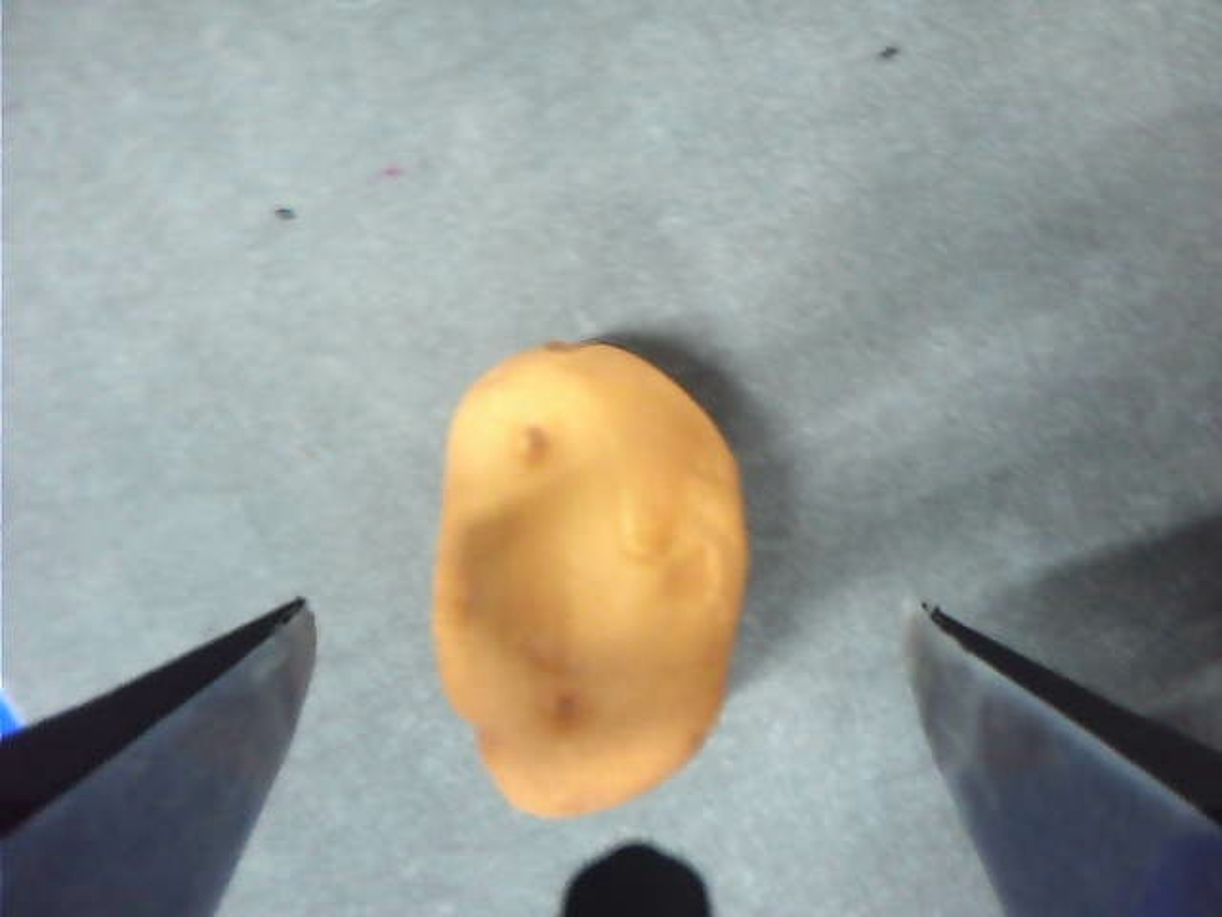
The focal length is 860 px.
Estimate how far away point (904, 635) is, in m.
0.209
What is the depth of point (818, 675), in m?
0.211
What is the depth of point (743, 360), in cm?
19.8
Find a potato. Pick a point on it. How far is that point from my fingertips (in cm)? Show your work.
Where the fingertips would meet: at (625, 622), depth ≈ 13.4 cm
Potato: at (592, 545), depth ≈ 15.2 cm
Ahead = object depth - fingertip depth = 15.2 - 13.4 = 1.8 cm
Right of the fingertips ≈ -0.6 cm
Down from the fingertips ≈ -1.0 cm
Total distance = sqrt(ahead^2 + right^2 + down^2) = sqrt(1.8^2 + (-0.6)^2 + (-1.0)^2) = 2.1 cm
